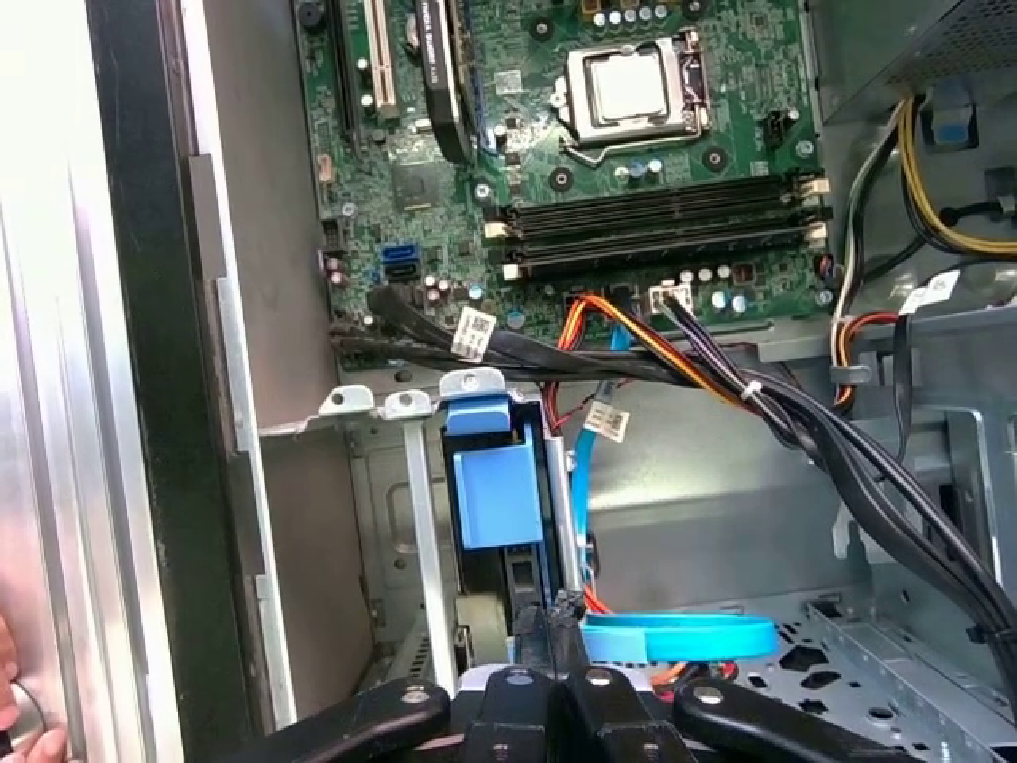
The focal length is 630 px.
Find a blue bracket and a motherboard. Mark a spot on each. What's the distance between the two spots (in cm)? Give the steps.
Blue bracket: pixel (496, 477), depth ~ 16.8 cm
Motherboard: pixel (520, 154), depth ~ 30.8 cm
Offset across the image ~ 13.9 cm
Depth offset = 30.8 - 16.8 = 14.0 cm
Straight-line distance = sqrt(offset across the image**2 + depth offset**2) = sqrt(13.9**2 + 14.0**2) = 19.7 cm
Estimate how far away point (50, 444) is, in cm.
33.5
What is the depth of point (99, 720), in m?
0.337
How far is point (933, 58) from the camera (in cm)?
25.2
